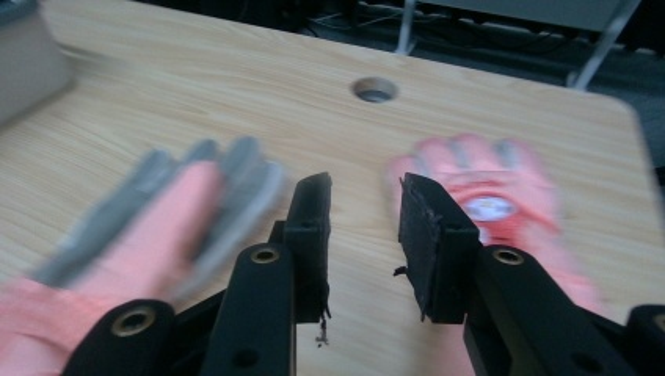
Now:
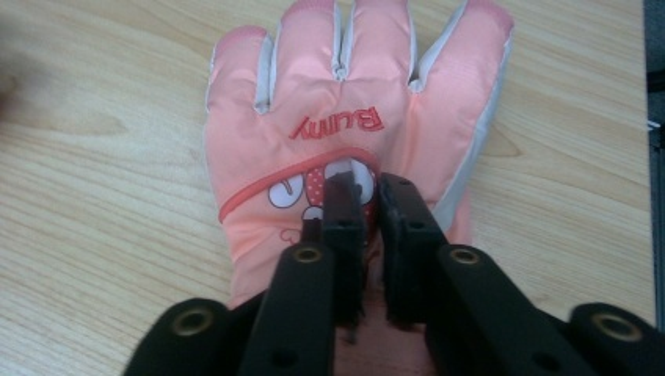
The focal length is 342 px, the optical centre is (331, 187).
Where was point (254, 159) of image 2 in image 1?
hidden
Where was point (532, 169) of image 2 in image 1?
[583, 225]
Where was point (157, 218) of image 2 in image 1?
[369, 256]
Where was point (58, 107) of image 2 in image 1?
hidden
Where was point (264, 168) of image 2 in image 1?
hidden
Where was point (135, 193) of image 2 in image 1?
[354, 243]
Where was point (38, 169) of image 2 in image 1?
hidden
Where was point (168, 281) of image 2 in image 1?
[384, 288]
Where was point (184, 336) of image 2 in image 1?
on the gripper
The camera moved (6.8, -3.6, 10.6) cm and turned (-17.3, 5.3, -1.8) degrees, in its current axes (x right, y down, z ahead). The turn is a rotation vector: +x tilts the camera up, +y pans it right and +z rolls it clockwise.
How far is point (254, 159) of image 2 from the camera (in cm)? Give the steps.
Match in image 1: hidden, so can't triangulate
Estimated depth ≈ 9.9 cm
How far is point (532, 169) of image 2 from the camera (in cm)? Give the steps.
Match in image 1: (583, 225)
Lens distortion: small
With the camera's turn undone = (583, 225) rotated by (17.3, -5.3, 1.8) degrees = (539, 129)
Parallax in y = 129 - 169 = -40 px
Pixels from centre = 129 - 187 = -58 px
Depth = (focal length × move down - pixels from centre × move ahead) / parallax = (342 × (-3.6) - (-58) × 10.6) / (-40) = (-1231.2 - (-614.8)) / (-40) = -616.4 / (-40) = 15.4 cm
